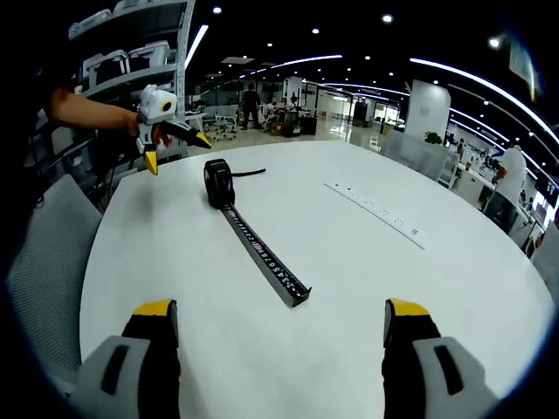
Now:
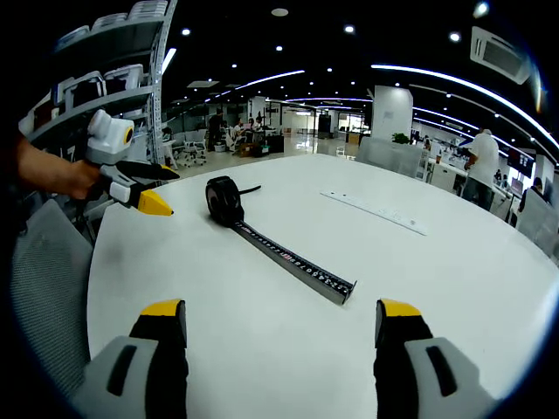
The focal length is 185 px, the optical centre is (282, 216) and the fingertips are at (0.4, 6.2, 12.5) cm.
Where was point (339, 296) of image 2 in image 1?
[290, 298]
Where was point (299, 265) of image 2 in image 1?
[264, 258]
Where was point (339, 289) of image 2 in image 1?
[293, 291]
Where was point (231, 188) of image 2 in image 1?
[224, 172]
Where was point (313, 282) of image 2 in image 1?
[272, 278]
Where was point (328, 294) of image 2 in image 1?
[282, 294]
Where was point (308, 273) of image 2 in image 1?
[270, 268]
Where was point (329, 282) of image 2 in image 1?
[286, 281]
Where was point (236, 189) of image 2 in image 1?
[229, 173]
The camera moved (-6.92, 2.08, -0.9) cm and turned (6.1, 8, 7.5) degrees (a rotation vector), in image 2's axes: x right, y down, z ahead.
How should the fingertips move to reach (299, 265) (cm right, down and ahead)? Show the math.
Match in image 1: (264, 258)
Lens distortion: small
Without the rotation = (264, 258) rotated by (-6.1, -8, -7.5) degrees = (244, 284)
Shift in x = 244 - 299 = -55 px
Pixels from centre = 244 - 282 = -38 px
Depth = (focal length * move right - pixels from centre * move ahead) / shift = (185 * (-6.92) - (-38) * (-0.9)) / (-55) = (-1280.2 - 34.2) / (-55) = -1314.4 / (-55) = 23.9 cm
Right of the camera ≈ 2.2 cm
Down from the camera ≈ 6.5 cm
Offset = (right, down, depth) - fingertips = (2.2, 6.5, 23.9) - (0.4, 6.2, 12.5) = (1.8, 0.3, 11.4) cm
Would the fingertips close on that exact spot? no
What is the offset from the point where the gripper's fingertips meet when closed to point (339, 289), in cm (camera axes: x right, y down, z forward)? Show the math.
Match in image 1: (293, 291)
Lens distortion: too large to triangulate
Estimated depth ≈ 19.7 cm
Right of the camera ≈ 6.7 cm
Down from the camera ≈ 8.6 cm
Offset = (right, down, depth) - fingertips = (6.7, 8.6, 19.7) - (0.4, 6.2, 12.5) = (6.3, 2.4, 7.2) cm
Would the fingertips close on that exact spot? no
